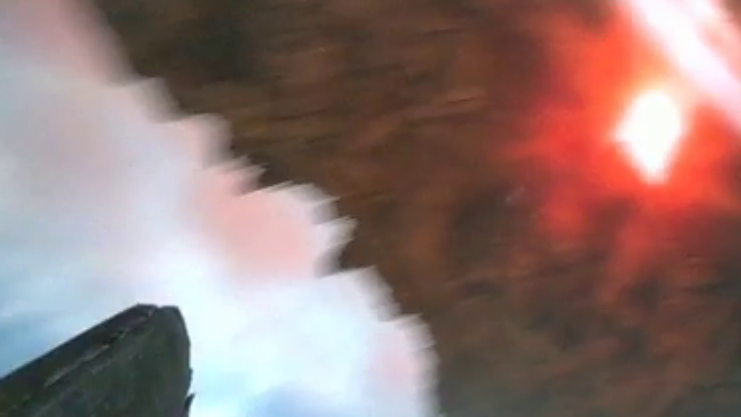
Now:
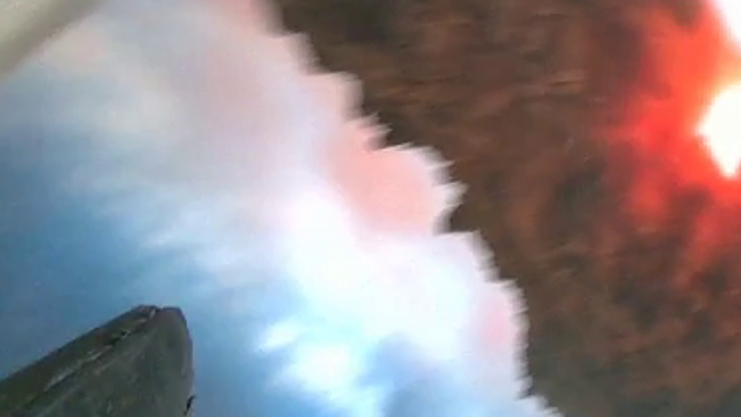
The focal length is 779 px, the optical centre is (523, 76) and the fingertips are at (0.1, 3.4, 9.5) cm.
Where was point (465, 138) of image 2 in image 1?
[350, 170]
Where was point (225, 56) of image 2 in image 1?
[67, 112]
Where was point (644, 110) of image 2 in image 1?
[553, 121]
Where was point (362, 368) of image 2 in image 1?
out of view
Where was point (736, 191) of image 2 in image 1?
[663, 197]
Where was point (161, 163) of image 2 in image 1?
out of view
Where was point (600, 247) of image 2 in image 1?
[512, 270]
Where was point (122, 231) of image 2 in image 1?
out of view
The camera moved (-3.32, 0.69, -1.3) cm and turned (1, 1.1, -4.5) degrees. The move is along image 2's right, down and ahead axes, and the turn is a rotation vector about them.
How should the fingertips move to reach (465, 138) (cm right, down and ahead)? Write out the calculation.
Same point in image 1: (350, 170)
Lens distortion: small
With the camera's turn undone = (350, 170) rotated by (-1, -1.1, 4.5) degrees = (326, 170)
Parallax in x = 326 - 465 = -139 px
Pixels from centre = 326 - 523 = -197 px
Depth = (focal length * move right - pixels from centre * move ahead) / parallax = (779 * (-3.32) - (-197) * (-1.3)) / (-139) = (-2586.28 - 256.1) / (-139) = -2842.38 / (-139) = 20.4 cm
Right of the camera = (x - centre x) * depth / focal length = (465 - 523) * 20.4 / 779 = -1.5 cm
Down from the camera = (y - centre y) * depth / focal length = (138 - 76) * 20.4 / 779 = 1.6 cm
Offset = (right, down, depth) - fingertips = (-1.5, 1.6, 20.4) - (0.1, 3.4, 9.5) = (-1.6, -1.8, 10.9) cm
Would the fingertips close on that exact spot? no
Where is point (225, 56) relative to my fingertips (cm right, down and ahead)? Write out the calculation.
Same point in image 1: (67, 112)
Lens distortion: small
With the camera's turn undone = (67, 112) rotated by (-1, -1.1, 4.5) degrees = (44, 89)
Parallax in x = 44 - 225 = -181 px
Pixels from centre = 44 - 523 = -479 px
Depth = (focal length * move right - pixels from centre * move ahead) / parallax = (779 * (-3.32) - (-479) * (-1.3)) / (-181) = (-2586.28 - 622.7) / (-181) = -3208.98 / (-181) = 17.7 cm
Right of the camera = (x - centre x) * depth / focal length = (225 - 523) * 17.7 / 779 = -6.8 cm
Down from the camera = (y - centre y) * depth / focal length = (56 - 76) * 17.7 / 779 = -0.5 cm
Offset = (right, down, depth) - fingertips = (-6.8, -0.5, 17.7) - (0.1, 3.4, 9.5) = (-6.9, -3.9, 8.2) cm
Would the fingertips close on that exact spot? no
